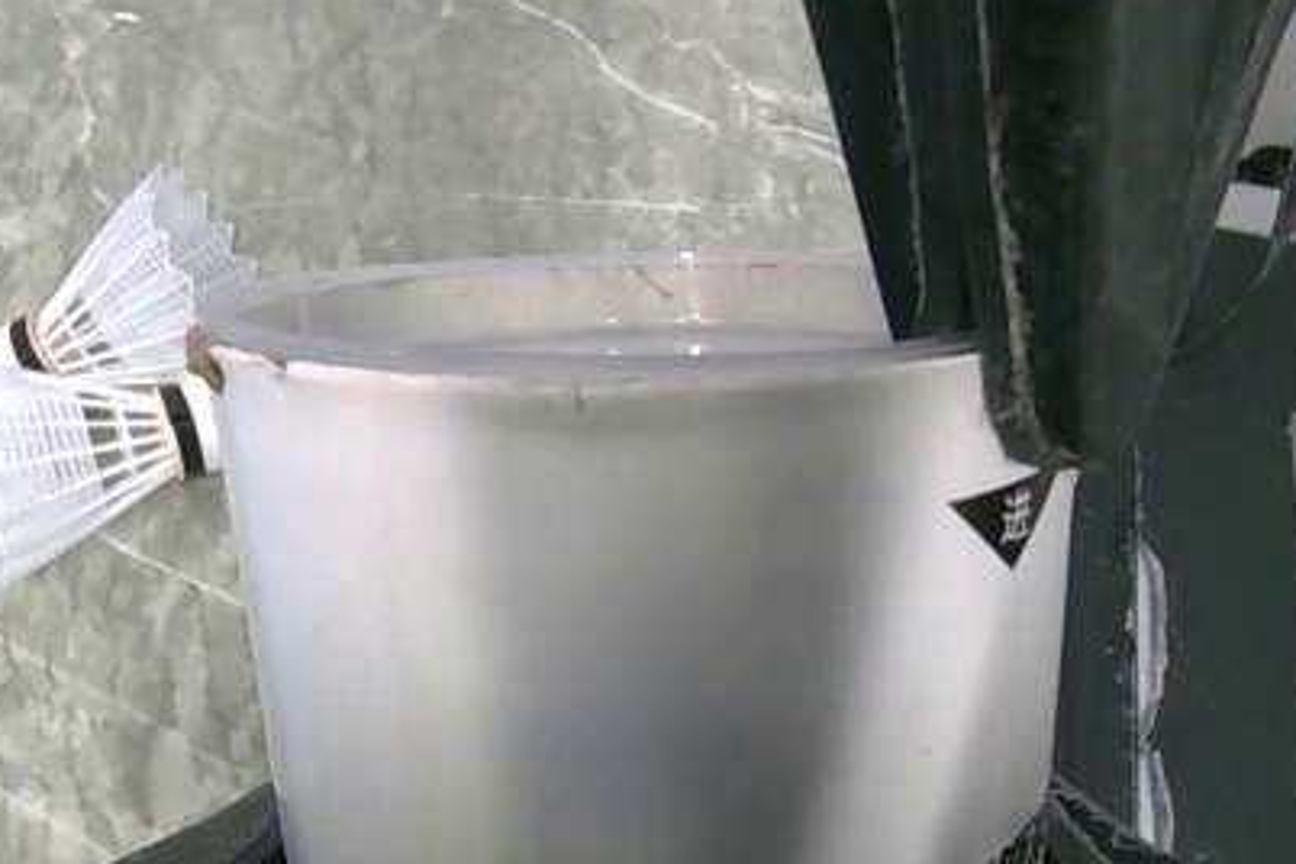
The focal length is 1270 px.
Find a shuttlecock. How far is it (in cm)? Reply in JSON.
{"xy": [117, 317], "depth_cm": 34.7}
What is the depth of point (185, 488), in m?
0.37
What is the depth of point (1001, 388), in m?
0.07
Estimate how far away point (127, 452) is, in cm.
35.1
